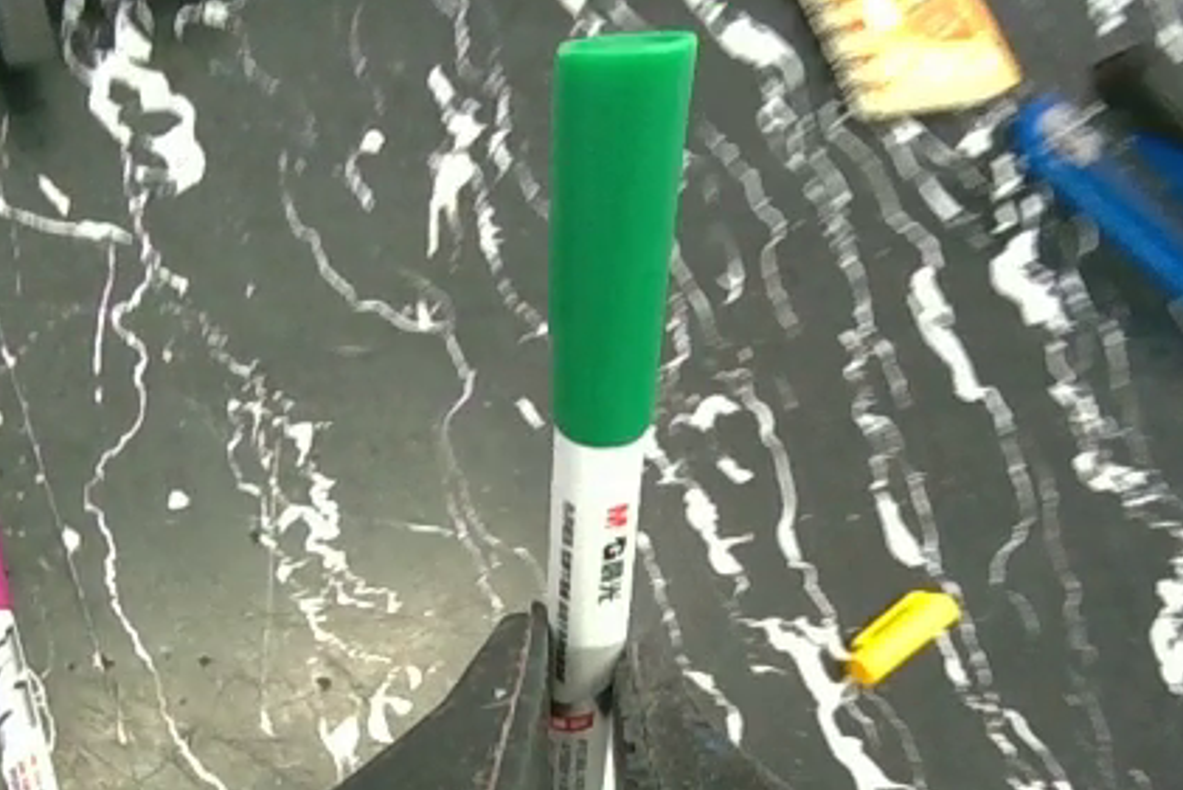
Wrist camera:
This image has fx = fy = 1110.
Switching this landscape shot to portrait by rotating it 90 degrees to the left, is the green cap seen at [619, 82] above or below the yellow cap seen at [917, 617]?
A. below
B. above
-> A
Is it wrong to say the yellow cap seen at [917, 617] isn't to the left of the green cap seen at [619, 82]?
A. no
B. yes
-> A
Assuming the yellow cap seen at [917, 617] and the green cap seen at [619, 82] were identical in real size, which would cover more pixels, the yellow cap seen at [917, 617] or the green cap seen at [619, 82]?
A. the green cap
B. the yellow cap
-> A
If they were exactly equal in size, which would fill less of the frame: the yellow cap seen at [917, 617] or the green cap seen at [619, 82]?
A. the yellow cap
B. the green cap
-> A
